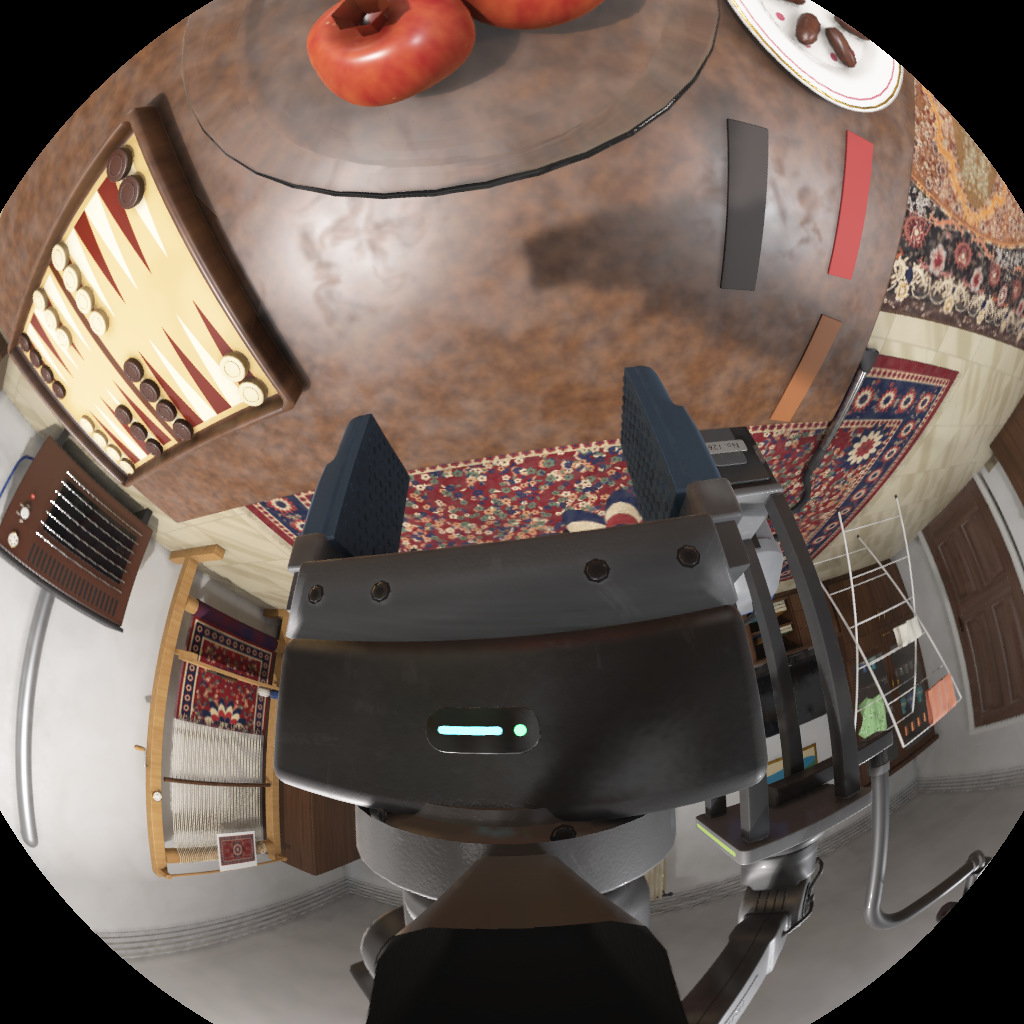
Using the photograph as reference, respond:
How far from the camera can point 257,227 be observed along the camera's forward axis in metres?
0.149

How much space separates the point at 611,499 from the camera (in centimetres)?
120.1

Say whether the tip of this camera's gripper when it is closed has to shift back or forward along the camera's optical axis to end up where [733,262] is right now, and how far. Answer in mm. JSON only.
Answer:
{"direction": "forward", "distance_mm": 59}

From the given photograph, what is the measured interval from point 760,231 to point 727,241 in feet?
0.105

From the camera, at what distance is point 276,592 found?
6.318 feet

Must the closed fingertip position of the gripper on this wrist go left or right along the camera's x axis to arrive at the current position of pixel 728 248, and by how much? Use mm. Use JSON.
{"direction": "right", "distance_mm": 163}

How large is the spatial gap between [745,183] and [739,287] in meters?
0.088

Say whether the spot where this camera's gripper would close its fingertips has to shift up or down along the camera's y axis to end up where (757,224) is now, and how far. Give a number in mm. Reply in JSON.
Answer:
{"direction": "up", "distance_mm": 178}

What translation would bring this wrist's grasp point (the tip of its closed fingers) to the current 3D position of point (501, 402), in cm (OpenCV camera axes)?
(-0.6, -6.7, 18.5)

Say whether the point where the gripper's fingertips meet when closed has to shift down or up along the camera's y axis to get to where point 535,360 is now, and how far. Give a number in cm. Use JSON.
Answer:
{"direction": "up", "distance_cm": 9.3}

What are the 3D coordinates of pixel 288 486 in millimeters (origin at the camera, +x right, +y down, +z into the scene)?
(-284, -32, 393)

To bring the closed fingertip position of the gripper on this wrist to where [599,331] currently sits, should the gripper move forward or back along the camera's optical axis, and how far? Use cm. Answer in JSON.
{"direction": "forward", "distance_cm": 12.5}

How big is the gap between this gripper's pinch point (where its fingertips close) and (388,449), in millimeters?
44

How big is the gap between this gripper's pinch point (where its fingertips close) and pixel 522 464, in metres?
0.920

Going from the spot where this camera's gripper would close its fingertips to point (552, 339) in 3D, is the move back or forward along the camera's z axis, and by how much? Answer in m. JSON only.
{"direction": "forward", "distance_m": 0.132}

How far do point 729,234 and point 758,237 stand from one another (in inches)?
1.07

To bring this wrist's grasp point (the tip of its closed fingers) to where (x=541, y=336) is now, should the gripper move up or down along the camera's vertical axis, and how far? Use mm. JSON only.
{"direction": "up", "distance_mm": 106}

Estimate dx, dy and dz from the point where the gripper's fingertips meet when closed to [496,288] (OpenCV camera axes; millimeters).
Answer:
(-8, -129, 94)

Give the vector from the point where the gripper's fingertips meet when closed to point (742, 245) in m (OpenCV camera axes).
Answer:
(0.174, -0.166, 0.045)

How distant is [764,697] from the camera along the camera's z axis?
2095mm
